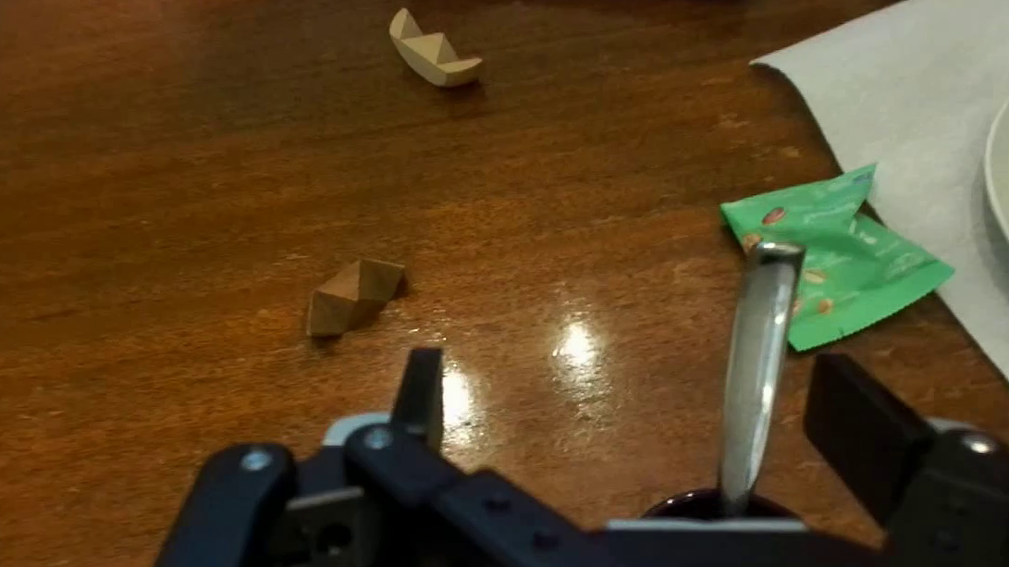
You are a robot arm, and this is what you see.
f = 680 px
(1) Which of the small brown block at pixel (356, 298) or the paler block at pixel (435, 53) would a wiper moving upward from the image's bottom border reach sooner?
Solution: the small brown block
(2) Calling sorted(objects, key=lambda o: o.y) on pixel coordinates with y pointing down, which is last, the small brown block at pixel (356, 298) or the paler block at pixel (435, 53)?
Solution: the small brown block
